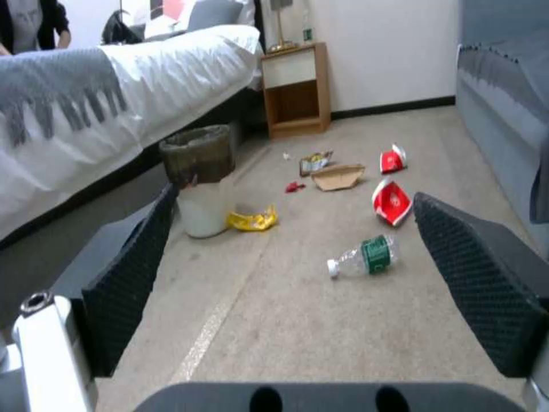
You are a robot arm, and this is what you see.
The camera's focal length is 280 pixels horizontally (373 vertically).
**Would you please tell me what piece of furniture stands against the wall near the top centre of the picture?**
It is a small wooden nightstand with an open shelf.

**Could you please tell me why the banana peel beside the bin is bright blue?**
It's actually yellow, not blue.

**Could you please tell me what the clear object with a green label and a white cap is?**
A plastic bottle

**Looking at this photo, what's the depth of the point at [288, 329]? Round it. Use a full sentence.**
Along the camera's viewing axis, the point at [288, 329] is 59 centimeters out.

